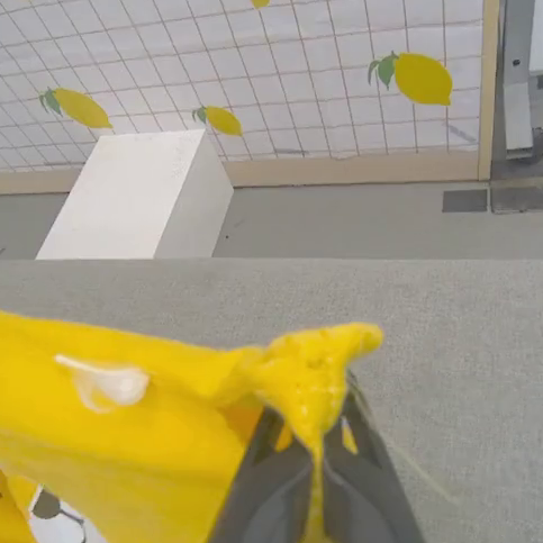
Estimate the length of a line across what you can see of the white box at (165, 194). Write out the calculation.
Actual size ~ 30.0 cm
Opposite edges: (68, 198), (233, 192)
Size in pixels = sqrt((233 - 68)**2 + (198 - 192)**2) = 165 px
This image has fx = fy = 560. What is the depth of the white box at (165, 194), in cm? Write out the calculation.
Distance = focal length * actual size / size in pixels = 560 * 30.0 / 165 = 101.8 cm
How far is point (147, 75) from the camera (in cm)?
91.5
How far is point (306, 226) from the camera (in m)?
1.012
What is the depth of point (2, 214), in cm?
127.6
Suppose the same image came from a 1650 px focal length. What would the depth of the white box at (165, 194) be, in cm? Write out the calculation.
Distance = focal length * actual size / size in pixels = 1650 * 30.0 / 165 = 300.0 cm
